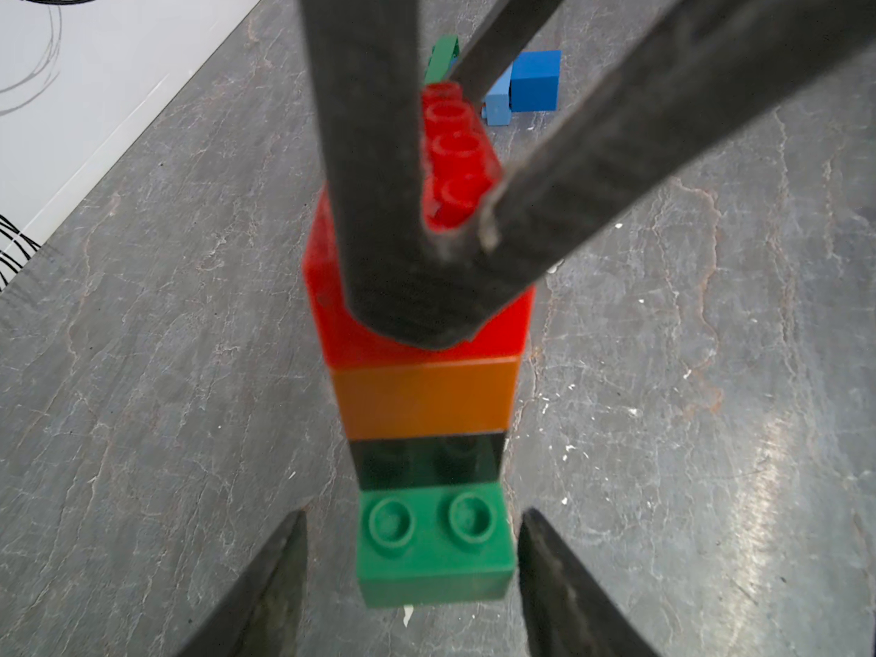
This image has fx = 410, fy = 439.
<question>Sanity check: how long is the green brick at (436, 552) really?</question>
<answer>3.2 cm</answer>
<question>Compare the green brick at (436, 552) with the blue brick at (538, 100): which one is closer to the camera?
Options: the green brick | the blue brick</question>
<answer>the green brick</answer>
